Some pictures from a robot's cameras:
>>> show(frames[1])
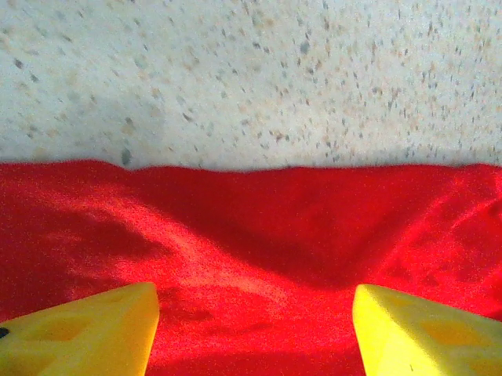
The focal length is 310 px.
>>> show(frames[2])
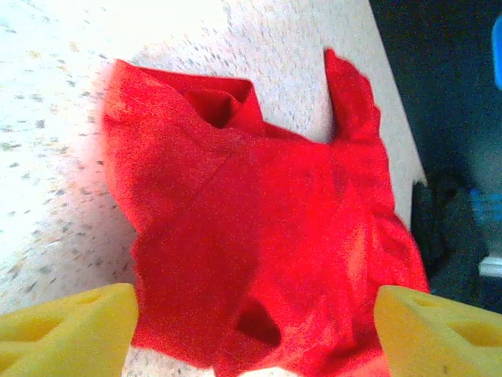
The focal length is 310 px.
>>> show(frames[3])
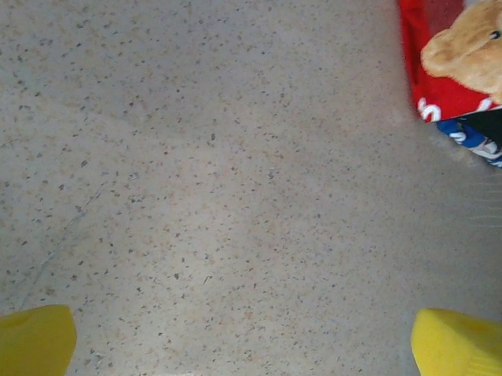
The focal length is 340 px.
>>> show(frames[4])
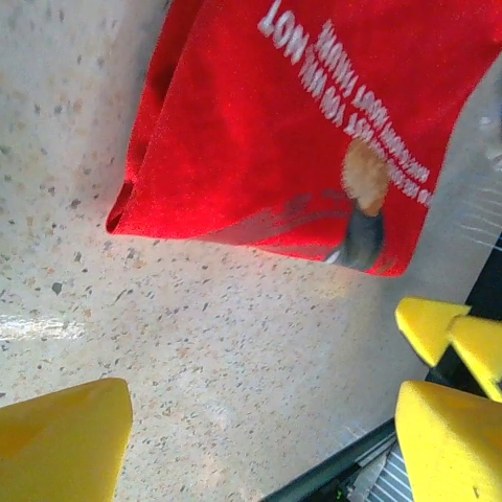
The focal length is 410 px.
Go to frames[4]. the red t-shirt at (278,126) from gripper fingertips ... 9.1 cm
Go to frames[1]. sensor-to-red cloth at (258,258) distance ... 11.3 cm
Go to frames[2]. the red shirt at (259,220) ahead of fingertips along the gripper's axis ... 5.6 cm
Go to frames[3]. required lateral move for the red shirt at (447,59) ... right
